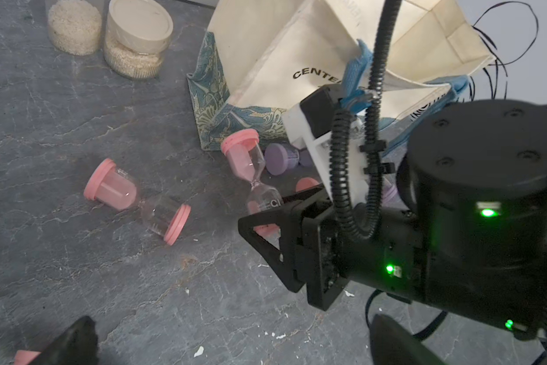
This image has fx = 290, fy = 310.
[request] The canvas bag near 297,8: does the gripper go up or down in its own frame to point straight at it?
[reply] Up.
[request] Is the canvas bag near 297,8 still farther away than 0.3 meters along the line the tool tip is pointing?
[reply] No.
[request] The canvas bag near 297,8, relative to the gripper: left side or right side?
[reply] Right.
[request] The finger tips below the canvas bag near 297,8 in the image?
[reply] Yes.
